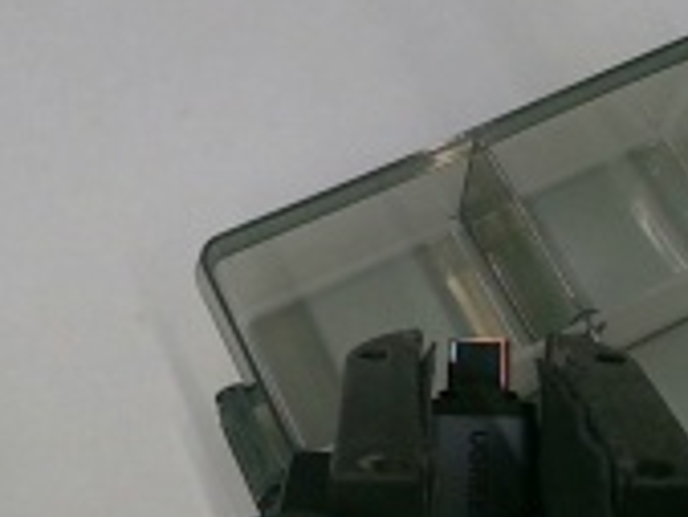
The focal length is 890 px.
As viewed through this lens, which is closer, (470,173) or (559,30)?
(470,173)

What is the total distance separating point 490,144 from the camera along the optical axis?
0.193m

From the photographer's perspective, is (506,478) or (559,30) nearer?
(506,478)

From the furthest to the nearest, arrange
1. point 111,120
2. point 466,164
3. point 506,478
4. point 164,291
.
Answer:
point 111,120
point 164,291
point 466,164
point 506,478

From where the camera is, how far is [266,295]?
8.75 inches

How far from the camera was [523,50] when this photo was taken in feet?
0.820

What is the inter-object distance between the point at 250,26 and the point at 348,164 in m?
0.052

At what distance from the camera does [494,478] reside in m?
0.079

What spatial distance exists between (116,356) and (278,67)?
0.091m

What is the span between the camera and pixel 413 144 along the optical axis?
0.239 m

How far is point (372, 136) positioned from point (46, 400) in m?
0.107

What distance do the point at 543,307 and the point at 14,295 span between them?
0.426ft

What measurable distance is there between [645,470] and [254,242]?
0.431ft

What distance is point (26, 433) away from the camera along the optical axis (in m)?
0.211

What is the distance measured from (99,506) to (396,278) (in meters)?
0.089

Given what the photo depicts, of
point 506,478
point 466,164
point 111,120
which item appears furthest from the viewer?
point 111,120

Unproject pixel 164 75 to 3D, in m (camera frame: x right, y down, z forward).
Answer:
(-0.048, -0.050, 0.250)

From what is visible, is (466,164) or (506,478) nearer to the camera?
(506,478)

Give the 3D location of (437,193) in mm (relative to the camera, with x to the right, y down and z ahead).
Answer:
(22, -15, 208)

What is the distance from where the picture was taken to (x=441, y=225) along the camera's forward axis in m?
0.226

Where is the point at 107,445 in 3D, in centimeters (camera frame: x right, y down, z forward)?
(-5.5, 4.4, 20.9)

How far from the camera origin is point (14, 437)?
0.690 feet

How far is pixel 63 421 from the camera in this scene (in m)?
0.212
